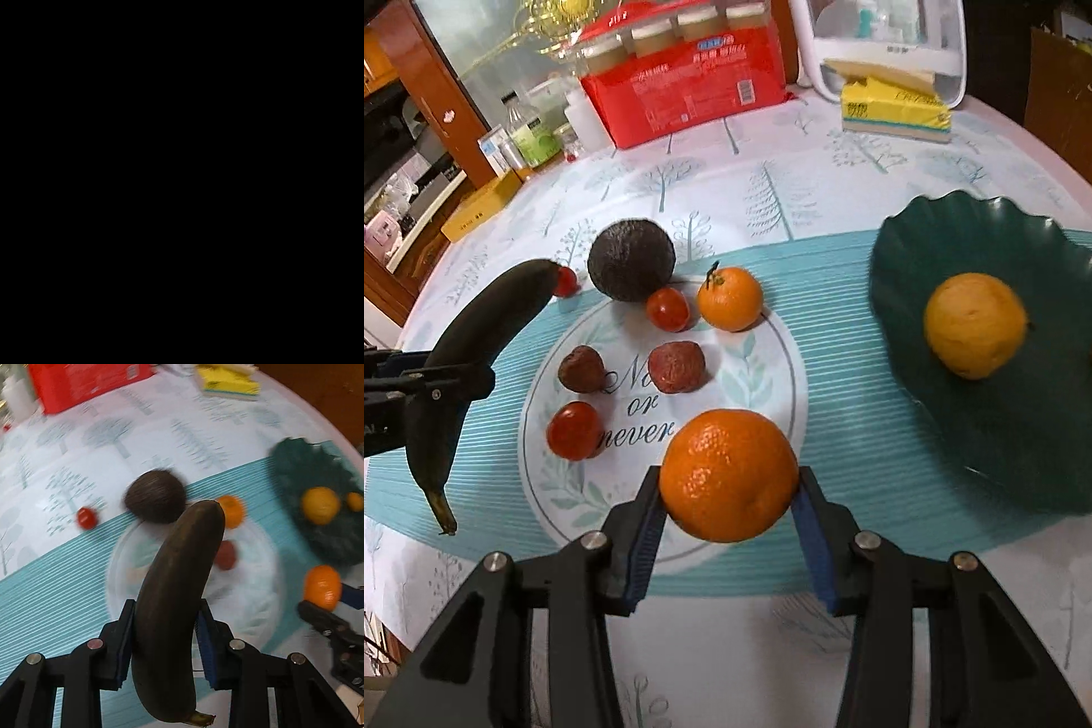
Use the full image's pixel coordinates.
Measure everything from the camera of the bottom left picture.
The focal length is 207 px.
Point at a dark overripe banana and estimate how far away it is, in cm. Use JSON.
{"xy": [177, 594], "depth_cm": 9.2}
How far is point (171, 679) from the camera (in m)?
0.089
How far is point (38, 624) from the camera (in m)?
0.197
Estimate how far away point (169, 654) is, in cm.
8.9
